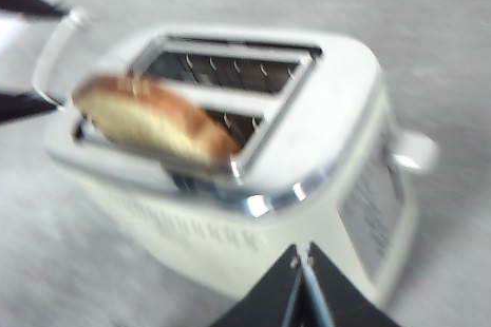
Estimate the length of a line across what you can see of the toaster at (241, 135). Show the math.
Physical size ≈ 23.1 cm
Opposite edges: (233, 296), (247, 28)
Size in the image = sqrt((247 - 233)^2 + (296 - 28)^2) = 268 px
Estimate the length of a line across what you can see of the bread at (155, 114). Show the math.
Physical size ≈ 10.5 cm
Opposite edges: (73, 95), (227, 132)
Size in the image = sqrt((227 - 73)^2 + (132 - 95)^2) = 158 px
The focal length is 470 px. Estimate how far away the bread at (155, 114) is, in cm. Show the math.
Distance = focal length * physical size / size in the image = 470 * 10.5 / 158 = 31.2 cm
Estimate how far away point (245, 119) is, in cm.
30.7
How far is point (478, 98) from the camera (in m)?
0.507
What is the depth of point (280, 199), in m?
0.262
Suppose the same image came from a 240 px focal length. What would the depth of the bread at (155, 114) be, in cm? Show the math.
Distance = focal length * physical size / size in the image = 240 * 10.5 / 158 = 15.9 cm
